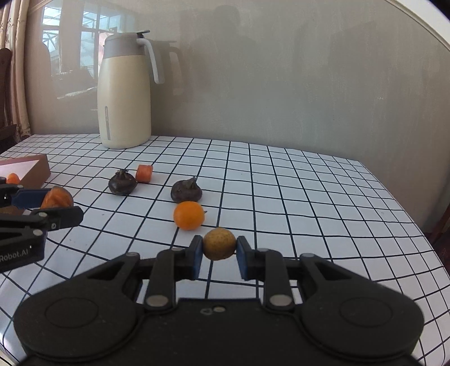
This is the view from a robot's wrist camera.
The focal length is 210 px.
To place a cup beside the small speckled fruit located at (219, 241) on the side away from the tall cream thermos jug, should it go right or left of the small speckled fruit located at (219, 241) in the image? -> right
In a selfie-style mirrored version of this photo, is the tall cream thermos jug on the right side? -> yes
